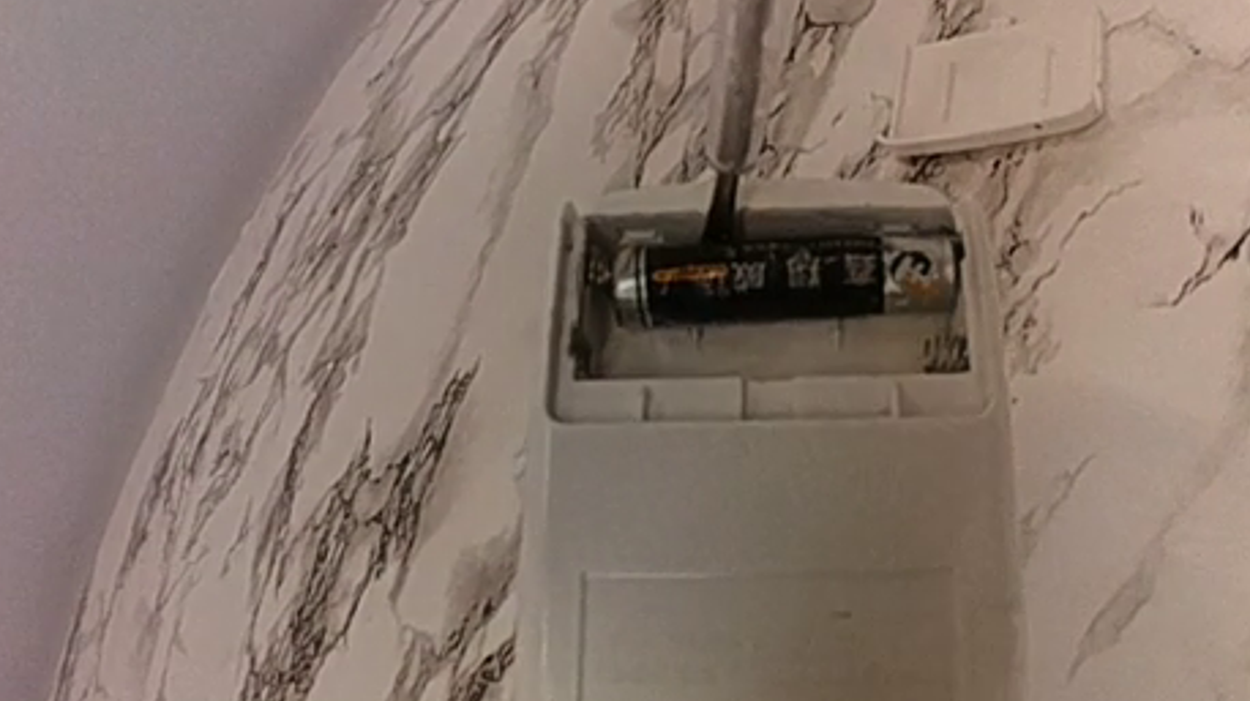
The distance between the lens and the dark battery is 0.109 m.
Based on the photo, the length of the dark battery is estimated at 0.041 m.
